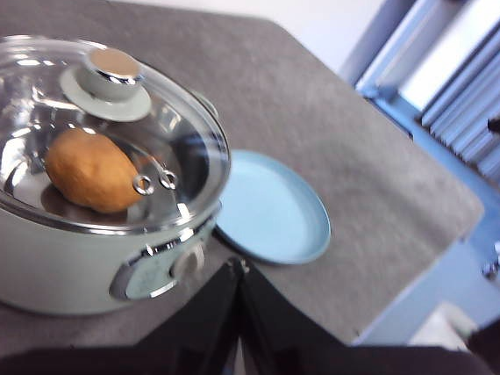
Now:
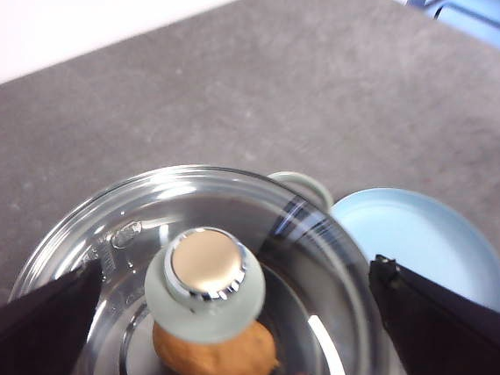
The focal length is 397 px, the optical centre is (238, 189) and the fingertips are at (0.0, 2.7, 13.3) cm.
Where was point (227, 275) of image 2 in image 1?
[126, 76]
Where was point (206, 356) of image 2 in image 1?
[87, 166]
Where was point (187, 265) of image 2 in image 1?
[100, 61]
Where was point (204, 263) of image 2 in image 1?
[112, 65]
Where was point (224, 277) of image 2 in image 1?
[121, 75]
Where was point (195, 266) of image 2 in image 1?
[105, 64]
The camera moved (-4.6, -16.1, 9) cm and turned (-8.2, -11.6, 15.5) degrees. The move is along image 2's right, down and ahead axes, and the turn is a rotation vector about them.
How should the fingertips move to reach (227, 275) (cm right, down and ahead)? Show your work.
Match in image 1: (126, 76)
Lens distortion: small
Corrected for the turn = (126, 76) rotated by (8.2, 11.6, -15.5) degrees = (172, 43)
Disparity in y = 43 - 275 = -232 px
Pixels from centre = 43 - 189 = -146 px
Depth = (focal length * move down - pixels from centre * move ahead) / disparity = (397 * (-16.1) - (-146) * 9) / (-232) = (-6391.7 - (-1314)) / (-232) = -5077.7 / (-232) = 21.9 cm
Right of the camera = (x - centre x) * depth / focal length = (227 - 238) * 21.9 / 397 = -0.6 cm
Down from the camera = (y - centre y) * depth / focal length = (275 - 189) * 21.9 / 397 = 4.7 cm
Offset = (right, down, depth) - fingertips = (-0.6, 4.7, 21.9) - (0.0, 2.7, 13.3) = (-0.6, 2.0, 8.6) cm
Would the fingertips close on that exact spot? no
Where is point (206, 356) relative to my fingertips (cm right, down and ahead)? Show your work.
Match in image 1: (87, 166)
Lens distortion: small
Corrected for the turn = (87, 166) rotated by (8.2, 11.6, -15.5) degrees = (163, 141)
Disparity in y = 141 - 356 = -215 px
Pixels from centre = 141 - 189 = -48 px
Depth = (focal length * move down - pixels from centre * move ahead) / disparity = (397 * (-16.1) - (-48) * 9) / (-215) = (-6391.7 - (-432)) / (-215) = -5959.7 / (-215) = 27.7 cm
Right of the camera = (x - centre x) * depth / focal length = (206 - 238) * 27.7 / 397 = -2.2 cm
Down from the camera = (y - centre y) * depth / focal length = (356 - 189) * 27.7 / 397 = 11.7 cm
Offset = (right, down, depth) - fingertips = (-2.2, 11.7, 27.7) - (0.0, 2.7, 13.3) = (-2.2, 9.0, 14.4) cm
Would the fingertips close on that exact spot? no
